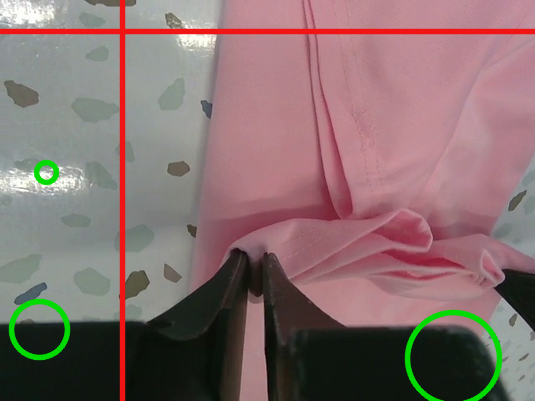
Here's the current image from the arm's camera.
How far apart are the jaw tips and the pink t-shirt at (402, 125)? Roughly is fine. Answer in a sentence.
Right now, the pink t-shirt at (402, 125) is 10 cm from the gripper tips.
